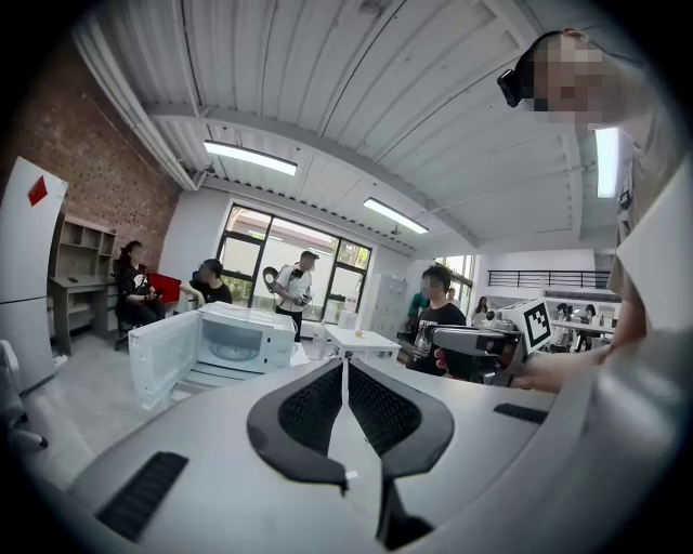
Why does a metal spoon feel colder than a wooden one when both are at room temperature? Metal conducts heat away from your hand faster than wood does.
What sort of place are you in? I'm in a bright indoor workspace with large windows, a ridged white ceiling and several people around.
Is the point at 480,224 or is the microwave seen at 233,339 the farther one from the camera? It's the point at 480,224.
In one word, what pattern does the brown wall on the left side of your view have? Brick
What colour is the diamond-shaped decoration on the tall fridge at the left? The diamond-shaped decoration is red.
